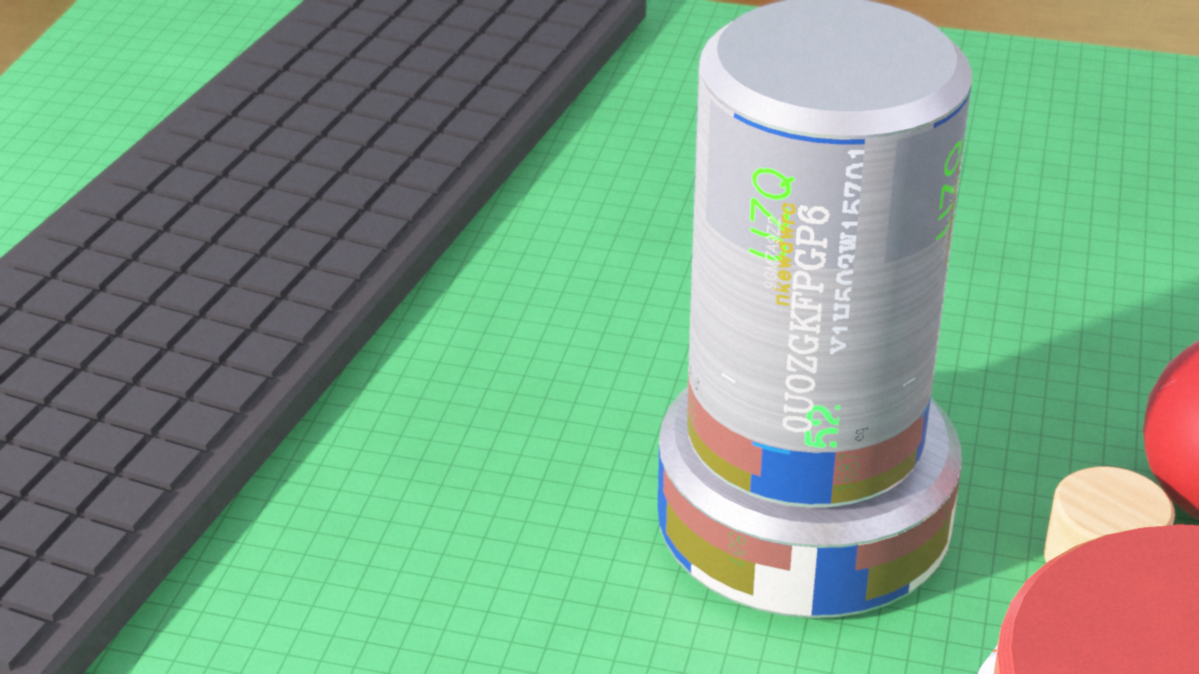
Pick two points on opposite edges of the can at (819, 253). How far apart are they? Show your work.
Actual span ~ 6.4 cm
Opposite edges: (693, 249), (948, 258)
Span in the image = sqrt((948 - 693)**2 + (258 - 249)**2) = 255 px
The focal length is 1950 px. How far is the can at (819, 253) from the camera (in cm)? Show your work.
Depth = focal length * actual span / span in the image = 1950 * 6.4 / 255 = 48.9 cm
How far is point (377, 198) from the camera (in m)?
0.69
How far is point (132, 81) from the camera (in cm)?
78.0
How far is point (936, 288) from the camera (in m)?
0.49
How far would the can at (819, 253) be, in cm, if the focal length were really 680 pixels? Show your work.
Depth = focal length * actual span / span in the image = 680 * 6.4 / 255 = 17.1 cm
